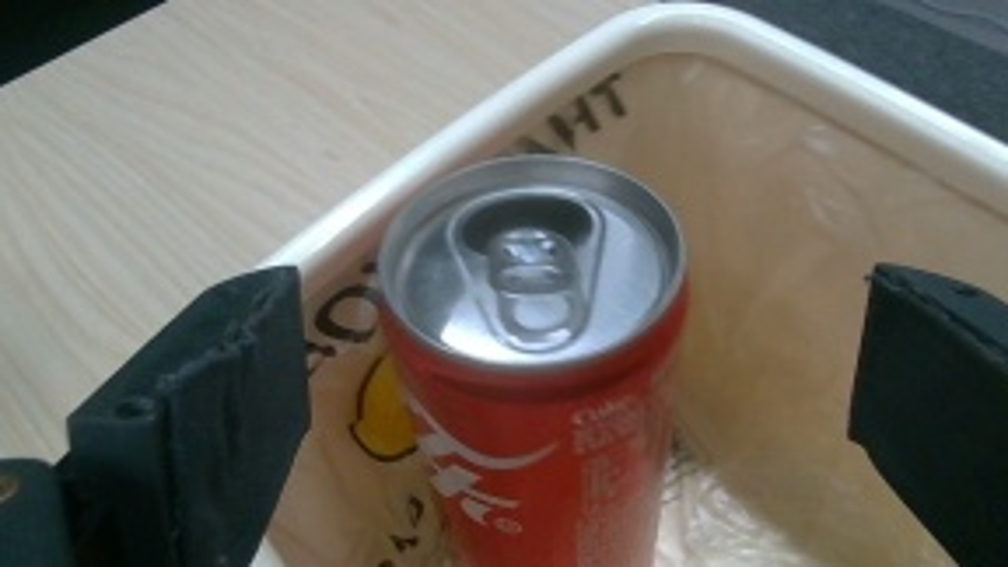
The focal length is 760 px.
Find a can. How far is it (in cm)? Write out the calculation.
Position in the image: (533, 250)
Edge pixels: (414, 414), (670, 414)
Apparent size = 670 − 414 = 256 px
Physical size ≈ 4.7 cm
Distance from the camera = focal length × physical size / apparent size = 760 × 4.7 / 256 = 14.0 cm
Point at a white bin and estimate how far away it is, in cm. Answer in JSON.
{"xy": [824, 176], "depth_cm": 18.1}
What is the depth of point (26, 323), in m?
0.320
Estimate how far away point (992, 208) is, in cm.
15.5
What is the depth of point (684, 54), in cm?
18.5
